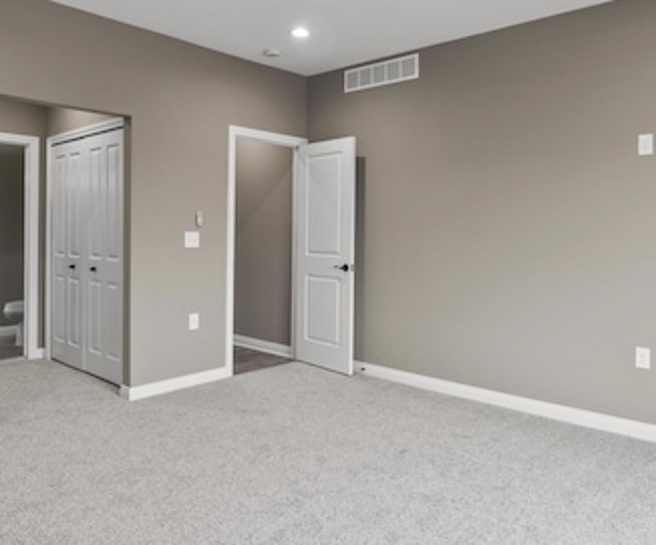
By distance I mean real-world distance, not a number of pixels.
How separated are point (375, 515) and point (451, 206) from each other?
253 cm

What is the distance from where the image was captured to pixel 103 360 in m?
5.00

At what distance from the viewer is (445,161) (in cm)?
453

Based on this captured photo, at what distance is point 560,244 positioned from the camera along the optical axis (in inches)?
154

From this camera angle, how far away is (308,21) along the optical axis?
4022mm

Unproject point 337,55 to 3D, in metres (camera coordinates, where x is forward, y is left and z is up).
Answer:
(4.86, -0.09, 1.85)

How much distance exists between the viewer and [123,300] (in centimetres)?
452

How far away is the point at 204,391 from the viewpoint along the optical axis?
473 cm

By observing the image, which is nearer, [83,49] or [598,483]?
[598,483]

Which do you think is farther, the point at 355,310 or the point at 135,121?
the point at 355,310

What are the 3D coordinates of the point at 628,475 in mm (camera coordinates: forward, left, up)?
(3093, -1600, -1063)

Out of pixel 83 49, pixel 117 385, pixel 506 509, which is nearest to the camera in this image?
pixel 506 509

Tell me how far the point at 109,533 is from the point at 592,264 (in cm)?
310

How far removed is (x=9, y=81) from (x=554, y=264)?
373 cm

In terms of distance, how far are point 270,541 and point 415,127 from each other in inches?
131

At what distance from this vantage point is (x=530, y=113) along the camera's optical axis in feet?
13.2

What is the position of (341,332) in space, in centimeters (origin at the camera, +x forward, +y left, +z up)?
(521, -13, -51)

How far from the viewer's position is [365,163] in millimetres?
5119

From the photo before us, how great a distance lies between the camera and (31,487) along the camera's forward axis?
3071 millimetres

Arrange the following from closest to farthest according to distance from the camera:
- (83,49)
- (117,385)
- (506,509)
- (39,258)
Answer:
(506,509)
(83,49)
(117,385)
(39,258)

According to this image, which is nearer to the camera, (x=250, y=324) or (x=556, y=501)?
(x=556, y=501)

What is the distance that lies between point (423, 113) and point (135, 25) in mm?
2272

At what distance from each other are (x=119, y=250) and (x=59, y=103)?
120 centimetres
